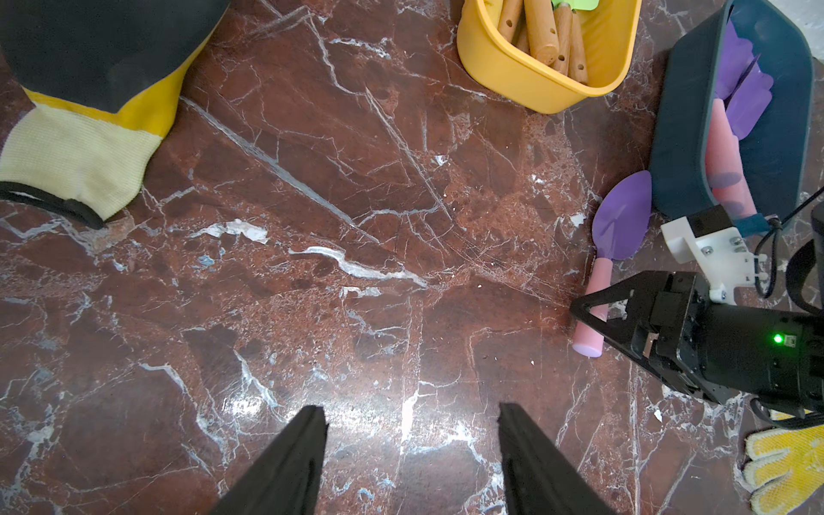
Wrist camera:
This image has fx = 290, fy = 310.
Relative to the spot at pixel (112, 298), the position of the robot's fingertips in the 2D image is lower.
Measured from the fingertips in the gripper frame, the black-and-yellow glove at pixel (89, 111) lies 227 mm left, 82 mm up and 163 mm forward.
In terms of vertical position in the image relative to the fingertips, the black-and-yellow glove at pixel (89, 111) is further up.
